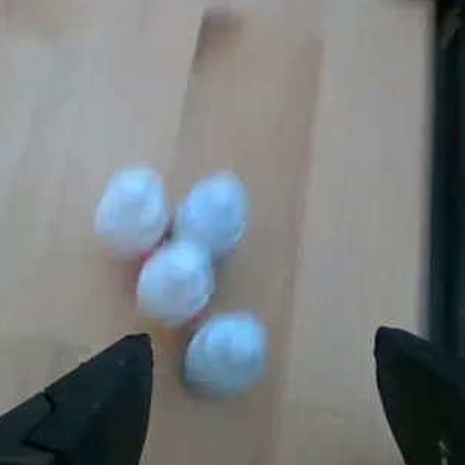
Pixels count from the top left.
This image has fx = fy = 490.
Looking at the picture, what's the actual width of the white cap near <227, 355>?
Somewhere near 0.7 inches.

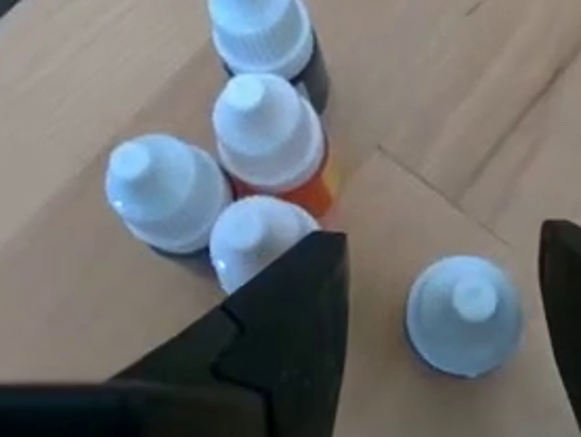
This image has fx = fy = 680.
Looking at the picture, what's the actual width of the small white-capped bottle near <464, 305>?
Somewhere near 0.6 inches.

